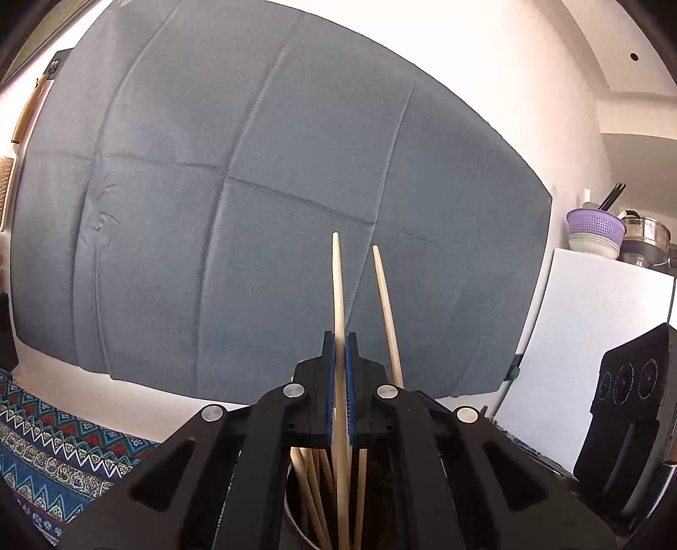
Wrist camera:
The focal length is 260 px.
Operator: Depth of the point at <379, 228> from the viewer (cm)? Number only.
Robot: 36
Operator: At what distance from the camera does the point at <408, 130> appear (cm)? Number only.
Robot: 35
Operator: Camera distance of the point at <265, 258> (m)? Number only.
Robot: 0.31
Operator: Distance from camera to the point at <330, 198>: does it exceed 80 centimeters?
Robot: No.
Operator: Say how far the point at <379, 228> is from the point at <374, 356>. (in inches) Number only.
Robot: 8
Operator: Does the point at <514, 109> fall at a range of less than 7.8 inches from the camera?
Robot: No.
